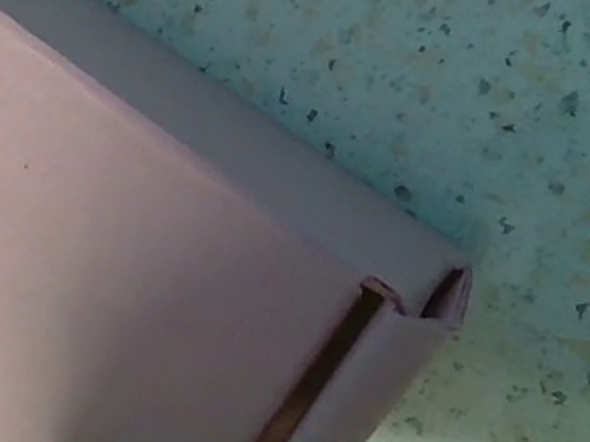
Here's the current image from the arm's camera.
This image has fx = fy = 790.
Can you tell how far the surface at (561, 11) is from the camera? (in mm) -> The surface at (561, 11) sits about 106 mm away.
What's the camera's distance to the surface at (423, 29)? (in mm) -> About 112 mm.
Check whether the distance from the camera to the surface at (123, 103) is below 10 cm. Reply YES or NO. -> YES
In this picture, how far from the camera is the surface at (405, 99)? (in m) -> 0.113 m or so.
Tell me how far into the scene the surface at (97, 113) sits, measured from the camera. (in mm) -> Close to 86 mm.
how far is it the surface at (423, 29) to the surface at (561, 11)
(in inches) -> Roughly 0.7 in.
